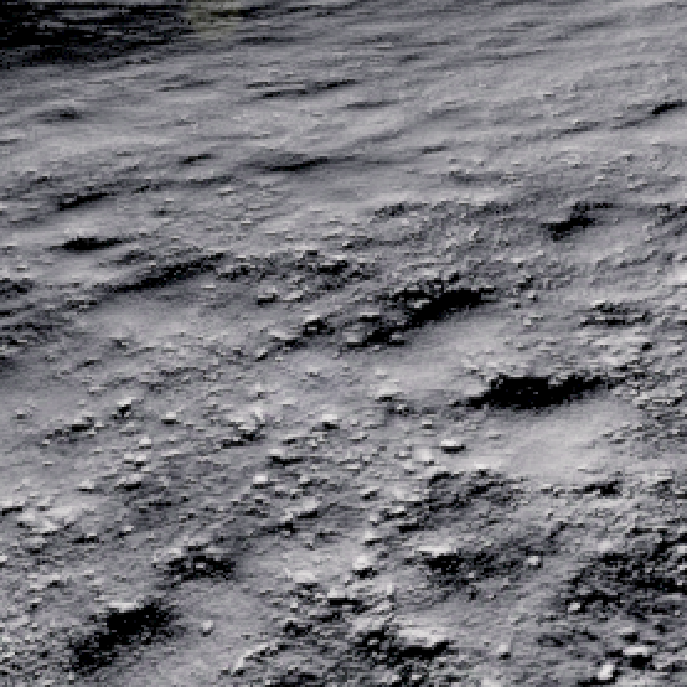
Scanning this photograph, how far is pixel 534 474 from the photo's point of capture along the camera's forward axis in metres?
3.92

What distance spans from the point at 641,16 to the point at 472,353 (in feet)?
28.5

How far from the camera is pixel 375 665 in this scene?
3199mm

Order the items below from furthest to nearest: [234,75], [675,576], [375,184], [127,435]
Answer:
1. [234,75]
2. [375,184]
3. [127,435]
4. [675,576]

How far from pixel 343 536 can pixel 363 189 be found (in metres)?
3.99

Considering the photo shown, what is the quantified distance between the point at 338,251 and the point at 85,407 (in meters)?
2.30

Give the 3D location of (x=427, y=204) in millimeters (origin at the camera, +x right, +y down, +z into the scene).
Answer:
(693, -1186, 6627)

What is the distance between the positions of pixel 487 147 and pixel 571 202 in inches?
58.9

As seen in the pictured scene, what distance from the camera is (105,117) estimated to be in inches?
388

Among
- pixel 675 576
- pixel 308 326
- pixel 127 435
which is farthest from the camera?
pixel 308 326

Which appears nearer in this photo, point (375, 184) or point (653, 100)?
point (375, 184)

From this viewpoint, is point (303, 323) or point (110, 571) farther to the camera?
point (303, 323)

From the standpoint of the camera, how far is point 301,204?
274 inches

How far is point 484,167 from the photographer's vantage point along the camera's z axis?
714 centimetres

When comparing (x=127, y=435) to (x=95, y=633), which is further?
(x=127, y=435)

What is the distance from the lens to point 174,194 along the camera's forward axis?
7.53 m

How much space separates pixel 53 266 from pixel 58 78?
6940 mm

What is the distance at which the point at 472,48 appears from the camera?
11.0 metres

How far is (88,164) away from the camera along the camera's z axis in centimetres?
843

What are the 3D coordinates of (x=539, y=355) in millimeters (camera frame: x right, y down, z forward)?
(1081, 22, 4725)

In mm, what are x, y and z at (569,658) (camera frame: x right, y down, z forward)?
(749, 1027, 3121)

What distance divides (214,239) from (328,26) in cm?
816

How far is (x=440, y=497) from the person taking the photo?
12.8 ft
